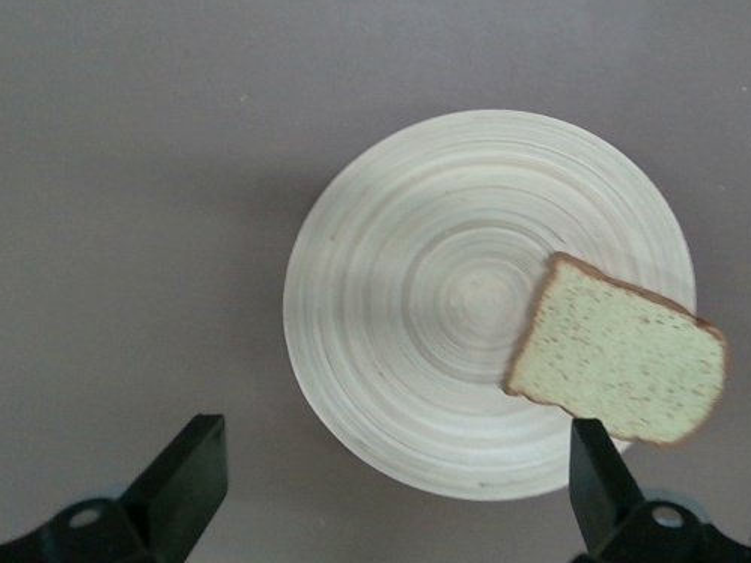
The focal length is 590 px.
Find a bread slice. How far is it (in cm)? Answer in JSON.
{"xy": [611, 351], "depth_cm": 42.3}
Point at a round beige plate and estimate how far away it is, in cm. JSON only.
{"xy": [414, 273], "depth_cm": 44.6}
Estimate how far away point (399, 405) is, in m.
0.46
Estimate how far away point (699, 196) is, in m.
0.45
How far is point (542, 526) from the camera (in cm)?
50.8
